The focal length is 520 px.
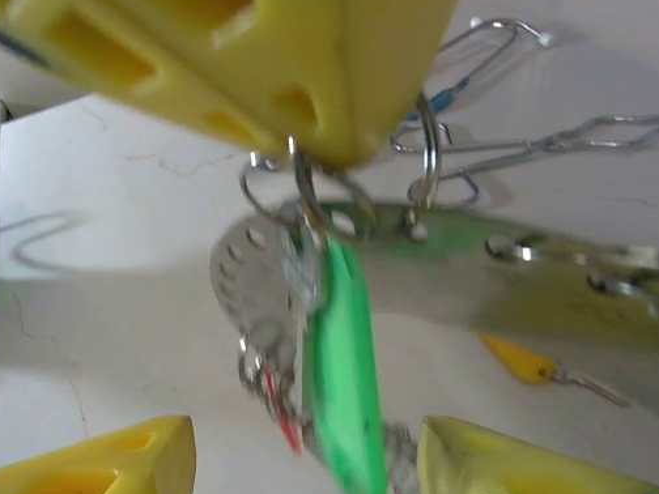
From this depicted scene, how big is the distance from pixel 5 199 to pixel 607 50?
0.529 metres

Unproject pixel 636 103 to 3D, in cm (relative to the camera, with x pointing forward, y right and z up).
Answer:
(40.2, 23.1, 10.8)

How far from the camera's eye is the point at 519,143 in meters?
0.381

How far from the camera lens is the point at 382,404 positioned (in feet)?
0.828

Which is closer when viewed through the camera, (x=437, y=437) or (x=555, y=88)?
(x=437, y=437)

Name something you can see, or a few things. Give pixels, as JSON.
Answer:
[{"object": "green-headed key", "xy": [348, 363]}]

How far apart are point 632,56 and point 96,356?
479 millimetres

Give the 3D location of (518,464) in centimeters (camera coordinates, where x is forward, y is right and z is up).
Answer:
(7.3, 2.7, -3.1)

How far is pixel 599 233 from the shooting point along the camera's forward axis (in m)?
0.313

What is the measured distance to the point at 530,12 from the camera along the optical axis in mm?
532

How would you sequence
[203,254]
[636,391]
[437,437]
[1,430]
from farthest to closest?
[203,254] > [1,430] > [636,391] > [437,437]

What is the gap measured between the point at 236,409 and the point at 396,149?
0.754 ft

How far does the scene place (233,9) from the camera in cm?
4.0

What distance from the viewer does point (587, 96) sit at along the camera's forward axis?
417 mm

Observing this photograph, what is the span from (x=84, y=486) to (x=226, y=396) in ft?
0.654

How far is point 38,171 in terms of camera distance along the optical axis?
433 millimetres

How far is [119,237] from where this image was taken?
0.361 m

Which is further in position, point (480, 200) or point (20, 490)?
point (480, 200)
